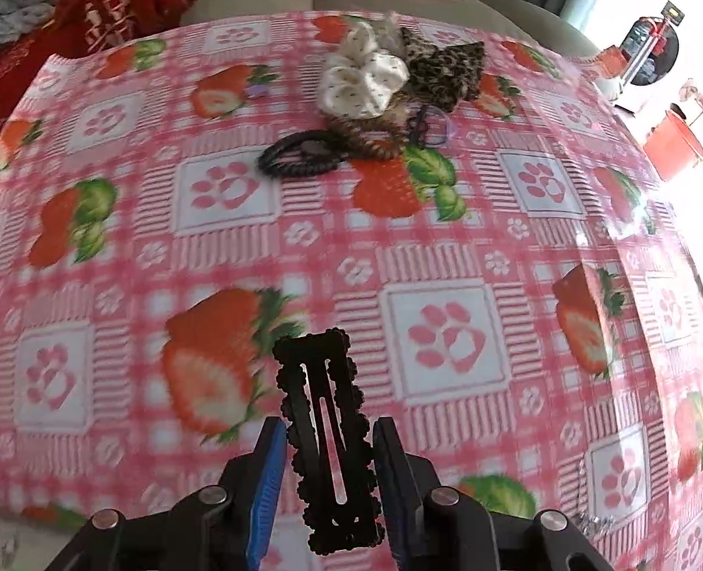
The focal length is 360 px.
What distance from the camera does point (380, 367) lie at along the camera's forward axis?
0.643 ft

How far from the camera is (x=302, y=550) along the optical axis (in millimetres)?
150

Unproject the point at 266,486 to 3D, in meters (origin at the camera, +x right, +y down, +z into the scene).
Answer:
(-0.019, 0.046, 0.072)

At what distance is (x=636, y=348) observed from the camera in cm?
22.3

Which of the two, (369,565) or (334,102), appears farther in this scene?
(334,102)

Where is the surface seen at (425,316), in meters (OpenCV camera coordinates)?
(0.044, 0.018, 0.212)

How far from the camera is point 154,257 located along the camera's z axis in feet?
0.685

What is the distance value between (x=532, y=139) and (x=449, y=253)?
0.179 m

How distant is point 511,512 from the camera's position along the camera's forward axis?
16.8 centimetres

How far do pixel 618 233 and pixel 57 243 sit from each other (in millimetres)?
471

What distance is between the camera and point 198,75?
0.294 metres

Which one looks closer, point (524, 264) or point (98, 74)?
point (524, 264)

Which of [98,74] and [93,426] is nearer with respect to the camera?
[93,426]

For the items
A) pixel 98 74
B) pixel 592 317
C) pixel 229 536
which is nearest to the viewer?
pixel 229 536

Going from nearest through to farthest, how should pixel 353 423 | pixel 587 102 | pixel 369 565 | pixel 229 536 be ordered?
pixel 229 536, pixel 353 423, pixel 369 565, pixel 587 102

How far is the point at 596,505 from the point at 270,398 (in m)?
0.232

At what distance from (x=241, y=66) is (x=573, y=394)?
400 mm

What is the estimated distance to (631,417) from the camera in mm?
199

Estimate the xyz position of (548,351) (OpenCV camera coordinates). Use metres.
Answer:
(0.132, 0.040, 0.213)

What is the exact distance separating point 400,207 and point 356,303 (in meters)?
0.078

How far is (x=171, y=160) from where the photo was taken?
0.244 m

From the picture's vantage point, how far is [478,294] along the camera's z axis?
222mm

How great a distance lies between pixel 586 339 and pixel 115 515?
277mm
